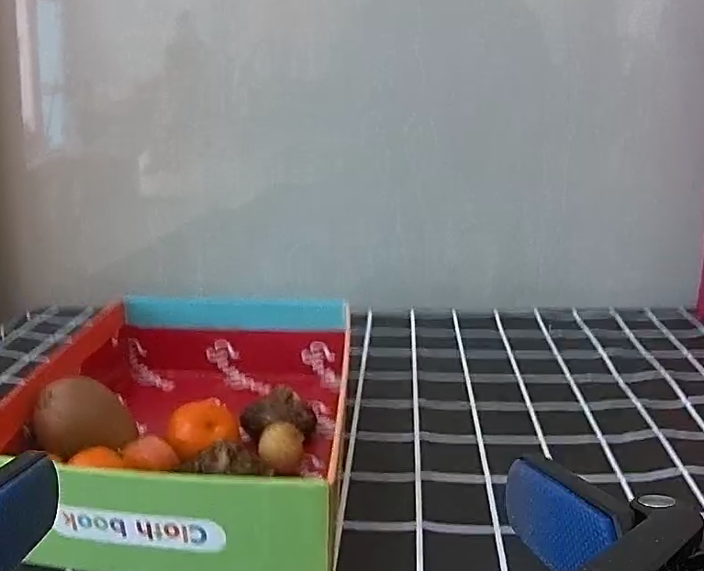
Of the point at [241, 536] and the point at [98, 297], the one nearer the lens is the point at [241, 536].
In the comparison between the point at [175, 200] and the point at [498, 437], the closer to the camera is the point at [498, 437].
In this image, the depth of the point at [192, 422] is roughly three hundred forty-six millimetres.
